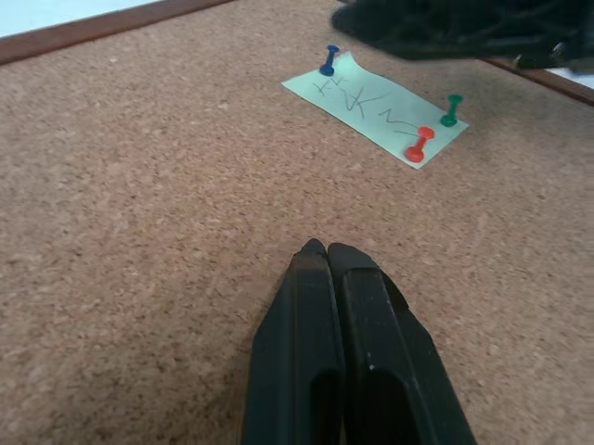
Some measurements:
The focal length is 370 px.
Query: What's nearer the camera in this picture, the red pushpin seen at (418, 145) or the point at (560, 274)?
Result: The point at (560, 274).
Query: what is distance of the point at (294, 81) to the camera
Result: 17.4 cm.
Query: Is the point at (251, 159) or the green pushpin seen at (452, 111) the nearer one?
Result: The point at (251, 159).
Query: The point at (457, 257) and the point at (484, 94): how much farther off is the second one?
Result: 7.9 cm.
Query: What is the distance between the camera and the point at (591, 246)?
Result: 13.1 cm.
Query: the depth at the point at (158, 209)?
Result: 11.2 cm.
